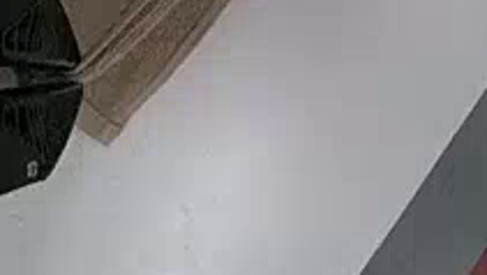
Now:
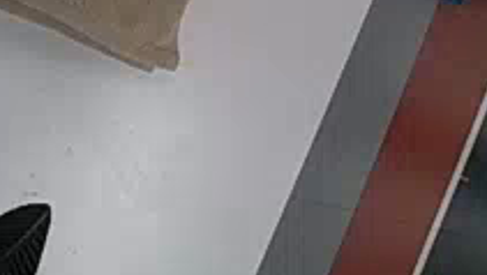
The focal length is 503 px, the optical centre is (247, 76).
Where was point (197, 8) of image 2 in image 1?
[262, 32]
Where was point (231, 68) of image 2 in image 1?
[297, 116]
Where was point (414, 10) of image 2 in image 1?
out of view
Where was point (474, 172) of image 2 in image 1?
out of view
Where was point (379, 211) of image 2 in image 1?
out of view
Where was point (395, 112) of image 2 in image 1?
out of view
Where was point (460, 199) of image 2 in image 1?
out of view
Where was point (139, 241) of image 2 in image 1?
out of view
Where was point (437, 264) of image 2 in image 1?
out of view
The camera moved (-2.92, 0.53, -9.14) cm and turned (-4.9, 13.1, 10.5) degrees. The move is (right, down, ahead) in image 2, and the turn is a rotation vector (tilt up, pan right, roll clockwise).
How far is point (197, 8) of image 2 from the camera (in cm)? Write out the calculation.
In image 1: (262, 32)
Lens distortion: small
Corrected for the turn = (262, 32) rotated by (4.9, -13.1, -10.5) degrees = (133, -4)
Disparity in x = 133 - 197 = -64 px
Pixels from centre = 133 - 247 = -114 px
Depth = (focal length · move right - pixels from centre · move ahead) / disparity = (503 · (-2.92) - (-114) · (-9.14)) / (-64) = (-1468.76 - 1041.96) / (-64) = -2510.72 / (-64) = 39.2 cm
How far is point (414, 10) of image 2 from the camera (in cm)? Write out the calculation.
In image 1: out of view, so can't triangulate
Depth ≈ 208.9 cm
